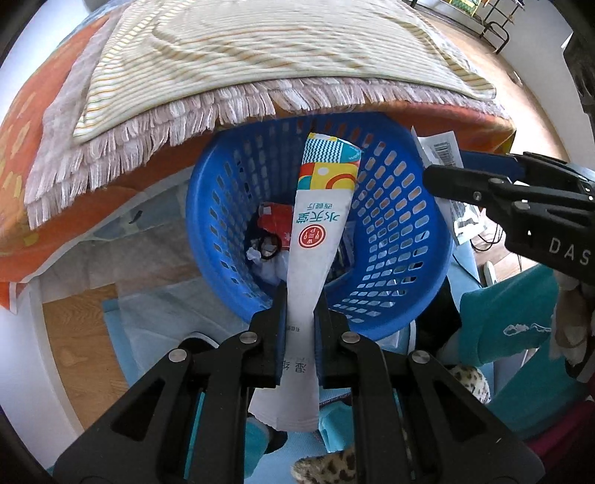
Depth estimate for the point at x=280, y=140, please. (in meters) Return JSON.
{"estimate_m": 0.262}

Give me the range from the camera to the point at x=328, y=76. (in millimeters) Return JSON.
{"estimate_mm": 149}

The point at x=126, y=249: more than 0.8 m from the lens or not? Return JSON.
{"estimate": false}

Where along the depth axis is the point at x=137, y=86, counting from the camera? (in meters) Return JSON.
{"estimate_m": 0.124}

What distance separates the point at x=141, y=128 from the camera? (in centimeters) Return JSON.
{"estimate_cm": 11.9}

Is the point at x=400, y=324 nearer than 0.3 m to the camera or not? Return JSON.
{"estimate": true}

